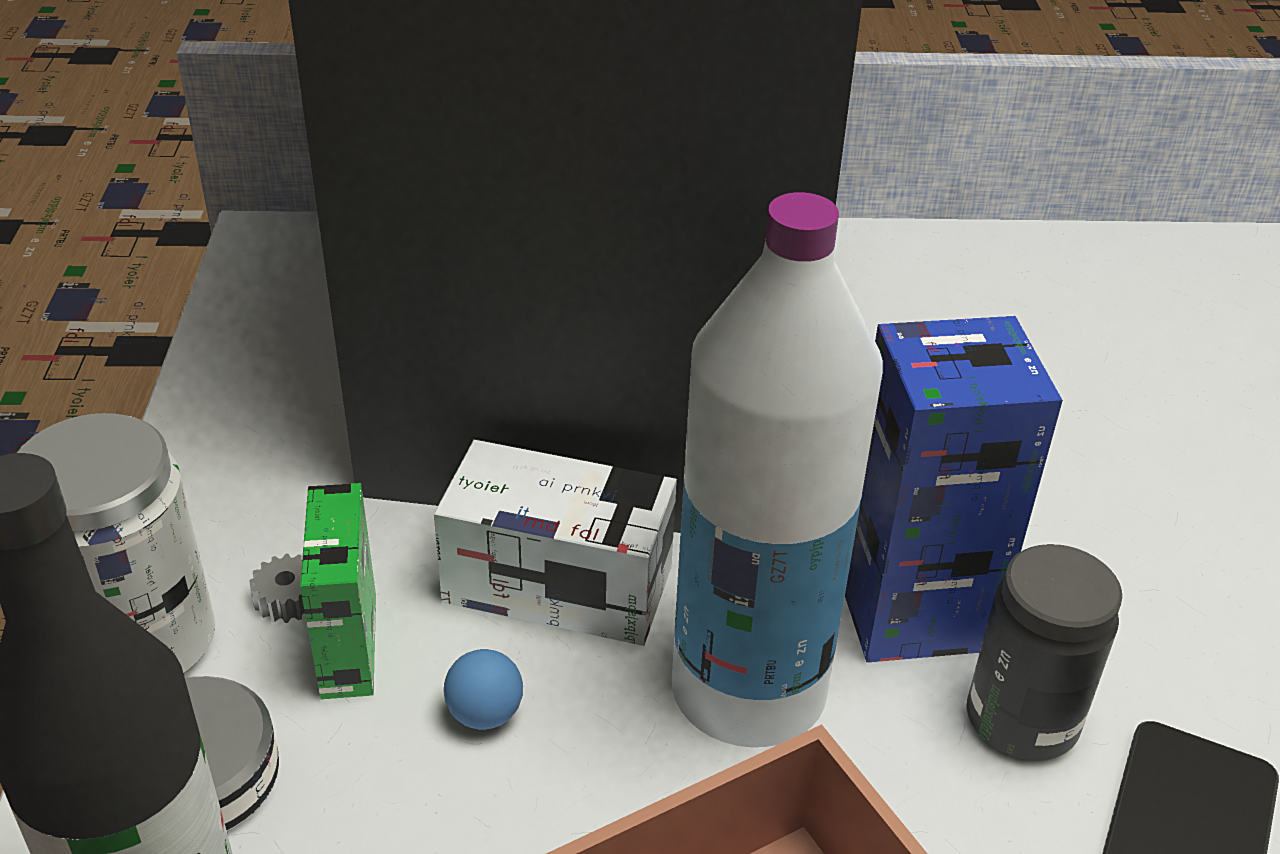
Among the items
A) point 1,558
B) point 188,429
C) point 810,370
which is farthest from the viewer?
point 188,429

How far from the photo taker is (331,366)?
1.031 meters

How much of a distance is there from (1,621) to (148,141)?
126.4cm

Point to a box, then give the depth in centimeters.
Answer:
[556, 541], 80.3 centimeters

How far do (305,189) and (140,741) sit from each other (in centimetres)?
70.4

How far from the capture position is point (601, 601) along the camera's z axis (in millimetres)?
824

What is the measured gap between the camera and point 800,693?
0.767m

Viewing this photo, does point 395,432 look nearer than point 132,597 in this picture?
No

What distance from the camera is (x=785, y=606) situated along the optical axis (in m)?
0.716

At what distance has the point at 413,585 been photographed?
87.2cm

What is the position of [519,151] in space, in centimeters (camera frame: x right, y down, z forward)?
(-6.2, -14.2, 75.1)

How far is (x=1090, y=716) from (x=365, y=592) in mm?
407

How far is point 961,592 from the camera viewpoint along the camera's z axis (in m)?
0.805

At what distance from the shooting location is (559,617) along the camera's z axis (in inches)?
33.16

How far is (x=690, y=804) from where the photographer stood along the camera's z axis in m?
0.672

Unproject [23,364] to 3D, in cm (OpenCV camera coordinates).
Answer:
(-98.1, -9.9, 231.4)

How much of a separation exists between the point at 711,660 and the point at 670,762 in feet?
0.218

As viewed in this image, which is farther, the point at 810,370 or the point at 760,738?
the point at 760,738

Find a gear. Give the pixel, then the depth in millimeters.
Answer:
(278, 588), 845 millimeters
